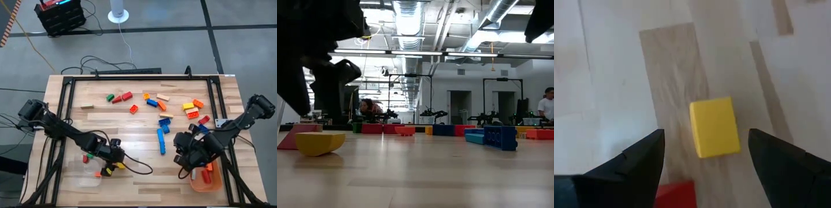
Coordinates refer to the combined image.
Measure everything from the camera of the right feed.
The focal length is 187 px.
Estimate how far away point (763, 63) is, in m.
0.16
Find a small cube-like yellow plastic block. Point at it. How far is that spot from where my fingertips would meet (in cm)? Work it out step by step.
Where the fingertips would meet: at (706, 138), depth ≈ 11.0 cm
Small cube-like yellow plastic block: at (714, 126), depth ≈ 12.9 cm
Forward = object depth − fingertip depth = 12.9 − 11.0 = 1.9 cm
Right of the fingertips ≈ 0.8 cm
Down from the fingertips ≈ -0.5 cm
Total distance = √(forward² + right² + down²) = √(1.9² + 0.8² + (-0.5)²) = 2.1 cm
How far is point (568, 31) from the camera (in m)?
0.15
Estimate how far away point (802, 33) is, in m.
0.17
